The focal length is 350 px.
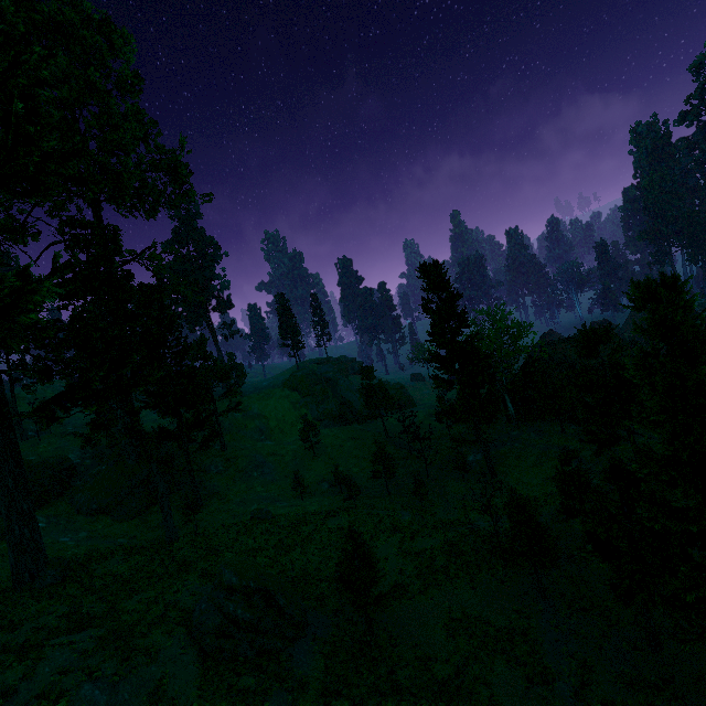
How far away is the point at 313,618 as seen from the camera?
2158 centimetres

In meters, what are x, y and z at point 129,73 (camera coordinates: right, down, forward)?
(-22.41, -28.05, 35.41)

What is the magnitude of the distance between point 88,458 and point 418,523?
134 feet

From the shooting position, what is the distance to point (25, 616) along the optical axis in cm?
1934

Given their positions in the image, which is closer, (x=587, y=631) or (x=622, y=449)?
(x=587, y=631)

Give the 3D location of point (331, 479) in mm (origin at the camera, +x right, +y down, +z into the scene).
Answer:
(-2702, 15867, 44344)

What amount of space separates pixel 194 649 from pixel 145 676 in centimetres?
237

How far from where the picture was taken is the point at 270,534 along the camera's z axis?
3198cm

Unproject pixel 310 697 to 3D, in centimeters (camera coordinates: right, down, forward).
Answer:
(-194, 1576, 1614)

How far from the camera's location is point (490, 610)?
2050cm

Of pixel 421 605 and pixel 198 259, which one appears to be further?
pixel 198 259

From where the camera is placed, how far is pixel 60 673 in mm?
15109

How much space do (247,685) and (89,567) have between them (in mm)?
18979

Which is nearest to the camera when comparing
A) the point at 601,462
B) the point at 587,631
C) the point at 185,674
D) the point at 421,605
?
the point at 185,674

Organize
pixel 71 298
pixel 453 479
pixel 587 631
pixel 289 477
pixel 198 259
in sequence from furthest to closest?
1. pixel 198 259
2. pixel 289 477
3. pixel 453 479
4. pixel 71 298
5. pixel 587 631

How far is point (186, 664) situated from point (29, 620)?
9.68 meters

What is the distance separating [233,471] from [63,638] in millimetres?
27683

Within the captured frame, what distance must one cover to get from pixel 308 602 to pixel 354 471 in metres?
23.2

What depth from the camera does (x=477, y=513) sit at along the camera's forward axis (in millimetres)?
33469

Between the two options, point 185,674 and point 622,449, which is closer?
point 185,674

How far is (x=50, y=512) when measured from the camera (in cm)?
3509

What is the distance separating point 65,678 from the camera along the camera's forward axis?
15.0 meters

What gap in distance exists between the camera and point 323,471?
45906 mm
